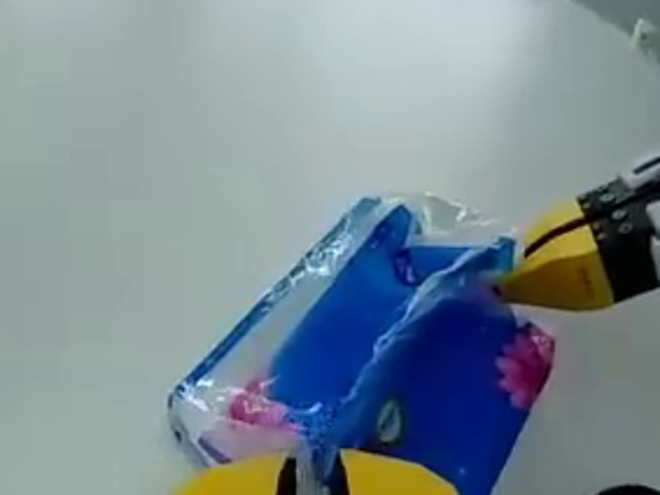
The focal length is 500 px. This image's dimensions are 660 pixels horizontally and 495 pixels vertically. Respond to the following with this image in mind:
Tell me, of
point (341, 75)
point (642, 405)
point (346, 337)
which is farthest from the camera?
point (341, 75)

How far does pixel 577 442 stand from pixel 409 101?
0.827 feet

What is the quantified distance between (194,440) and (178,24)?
1.029 ft

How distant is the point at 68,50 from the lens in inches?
10.81

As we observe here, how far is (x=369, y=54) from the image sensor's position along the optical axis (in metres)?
0.38

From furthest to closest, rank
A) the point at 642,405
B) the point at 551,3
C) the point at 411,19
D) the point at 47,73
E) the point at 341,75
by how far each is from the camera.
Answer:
the point at 551,3
the point at 411,19
the point at 341,75
the point at 47,73
the point at 642,405

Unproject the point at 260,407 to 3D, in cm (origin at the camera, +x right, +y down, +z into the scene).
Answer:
(-2.0, 4.7, 13.8)

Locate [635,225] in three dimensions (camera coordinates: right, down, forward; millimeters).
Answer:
(108, -7, 149)

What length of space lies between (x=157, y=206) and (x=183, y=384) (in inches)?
3.58

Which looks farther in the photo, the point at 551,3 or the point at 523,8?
the point at 551,3

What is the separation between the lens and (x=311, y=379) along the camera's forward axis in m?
0.15

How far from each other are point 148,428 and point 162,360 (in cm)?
2.6

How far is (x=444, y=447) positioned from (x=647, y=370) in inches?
6.12

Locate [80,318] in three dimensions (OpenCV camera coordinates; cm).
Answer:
(-8.8, 2.6, 15.7)

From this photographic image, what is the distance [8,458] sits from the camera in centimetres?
11.6

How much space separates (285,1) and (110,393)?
402 mm

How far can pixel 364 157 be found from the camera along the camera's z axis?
0.27m

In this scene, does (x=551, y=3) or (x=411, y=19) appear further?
(x=551, y=3)

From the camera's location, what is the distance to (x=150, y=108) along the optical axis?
0.25 meters

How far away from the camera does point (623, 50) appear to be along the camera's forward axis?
90.2 cm

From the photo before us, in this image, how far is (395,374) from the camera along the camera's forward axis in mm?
149

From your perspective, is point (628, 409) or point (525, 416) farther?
point (628, 409)

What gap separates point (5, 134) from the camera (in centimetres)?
20.7
